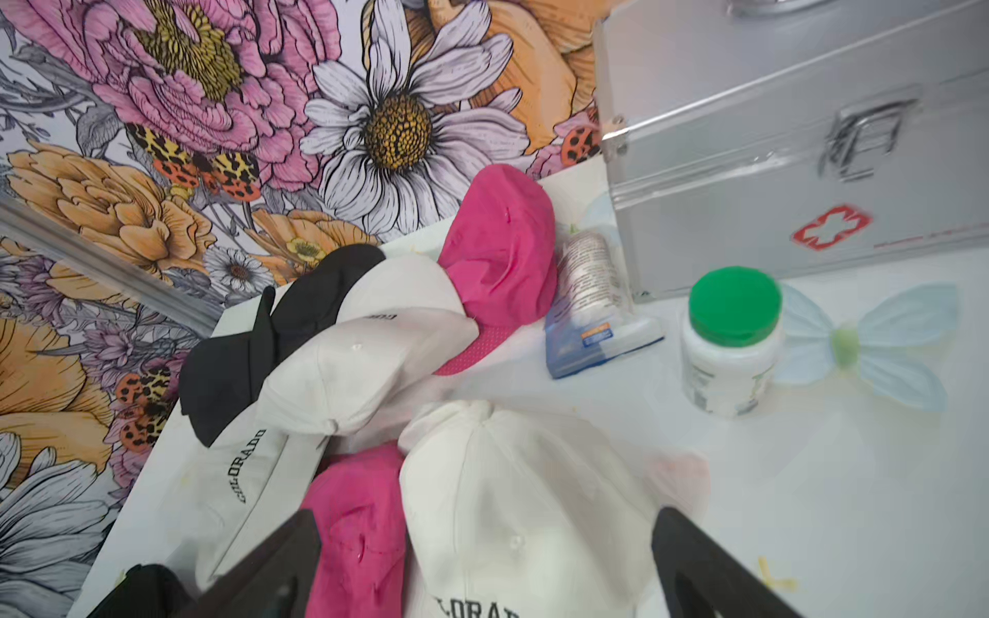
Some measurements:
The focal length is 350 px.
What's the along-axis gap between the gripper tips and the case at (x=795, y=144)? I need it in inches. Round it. Roughly 6 inches.
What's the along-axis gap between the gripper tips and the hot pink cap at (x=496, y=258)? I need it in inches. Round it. Roughly 11 inches.
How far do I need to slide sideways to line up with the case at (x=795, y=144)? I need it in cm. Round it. I'd say 17 centimetres to the right.
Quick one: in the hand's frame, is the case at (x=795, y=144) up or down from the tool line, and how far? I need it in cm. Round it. Move 8 centimetres up.
